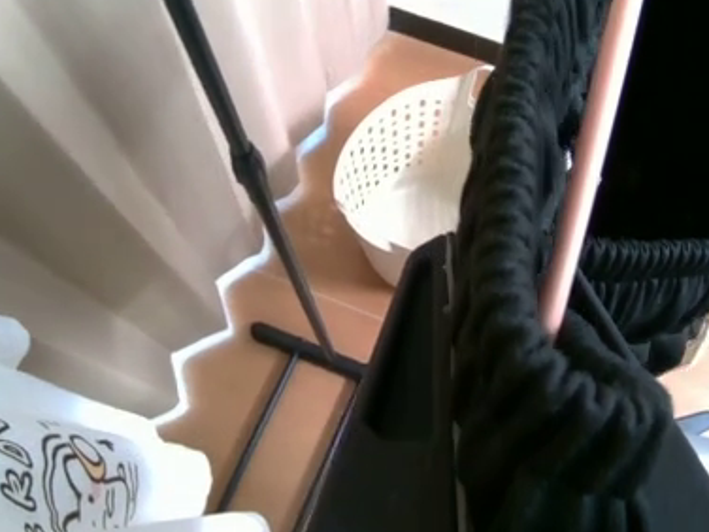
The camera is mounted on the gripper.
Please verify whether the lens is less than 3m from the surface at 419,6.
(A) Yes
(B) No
(A) Yes
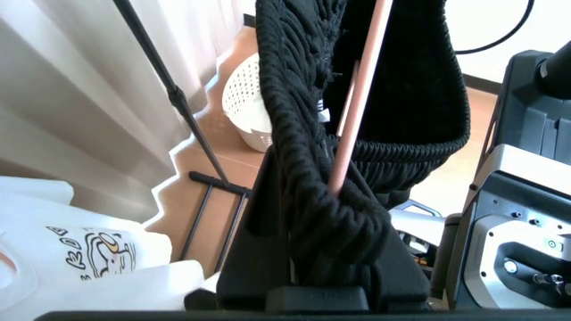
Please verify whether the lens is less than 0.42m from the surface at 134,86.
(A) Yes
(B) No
(B) No
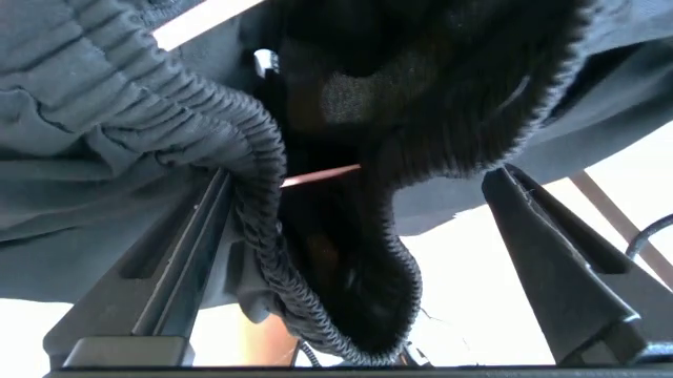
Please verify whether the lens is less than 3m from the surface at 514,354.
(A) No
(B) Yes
(B) Yes
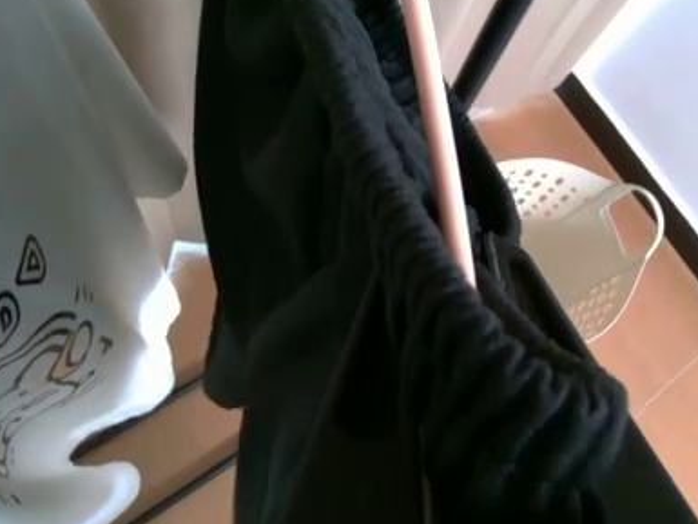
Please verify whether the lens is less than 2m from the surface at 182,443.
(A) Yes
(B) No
(A) Yes
